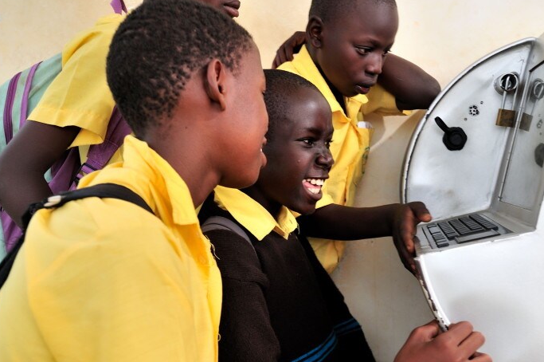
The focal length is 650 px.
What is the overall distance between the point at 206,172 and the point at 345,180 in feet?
2.29

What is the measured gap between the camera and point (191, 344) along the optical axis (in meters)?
0.63

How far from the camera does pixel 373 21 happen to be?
4.62ft

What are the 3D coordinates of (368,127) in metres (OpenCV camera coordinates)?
(0.23, -0.13, 1.55)

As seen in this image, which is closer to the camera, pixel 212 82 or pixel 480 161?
pixel 212 82

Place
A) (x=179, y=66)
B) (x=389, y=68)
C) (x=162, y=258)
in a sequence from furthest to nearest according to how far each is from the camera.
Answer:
1. (x=389, y=68)
2. (x=179, y=66)
3. (x=162, y=258)

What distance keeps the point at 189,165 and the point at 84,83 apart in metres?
0.37

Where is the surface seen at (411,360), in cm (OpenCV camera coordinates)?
(18, 23, 81)

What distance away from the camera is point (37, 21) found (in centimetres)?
186

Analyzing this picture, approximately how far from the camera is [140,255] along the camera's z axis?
599 mm

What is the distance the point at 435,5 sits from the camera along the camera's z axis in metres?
1.59

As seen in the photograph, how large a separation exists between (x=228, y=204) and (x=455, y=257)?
0.35 meters

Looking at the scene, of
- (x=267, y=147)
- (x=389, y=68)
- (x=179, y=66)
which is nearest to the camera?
(x=179, y=66)

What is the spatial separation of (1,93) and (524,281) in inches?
37.3

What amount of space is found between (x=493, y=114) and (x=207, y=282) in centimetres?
77

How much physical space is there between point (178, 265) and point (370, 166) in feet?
3.49

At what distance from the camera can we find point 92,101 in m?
1.05

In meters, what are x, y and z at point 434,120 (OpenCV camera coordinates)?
(0.34, -0.13, 1.34)

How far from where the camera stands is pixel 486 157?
129 cm

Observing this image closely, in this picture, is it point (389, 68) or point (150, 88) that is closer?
point (150, 88)

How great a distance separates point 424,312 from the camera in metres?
1.57

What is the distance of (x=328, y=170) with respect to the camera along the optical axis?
118cm

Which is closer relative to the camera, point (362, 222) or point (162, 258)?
point (162, 258)
